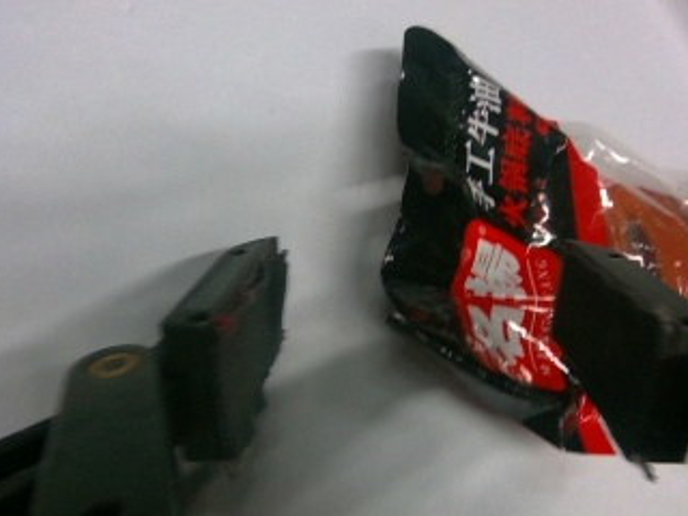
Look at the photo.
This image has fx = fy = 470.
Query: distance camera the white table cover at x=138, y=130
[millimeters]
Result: Somewhere near 113 mm.
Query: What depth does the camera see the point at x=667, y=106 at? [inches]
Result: 8.1 in, roughly.
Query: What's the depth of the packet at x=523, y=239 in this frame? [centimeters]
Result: That's 11.7 cm.
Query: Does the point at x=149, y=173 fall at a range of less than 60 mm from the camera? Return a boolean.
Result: False
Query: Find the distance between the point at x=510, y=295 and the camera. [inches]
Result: I'd say 4.3 in.
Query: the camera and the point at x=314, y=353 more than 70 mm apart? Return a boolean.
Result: True
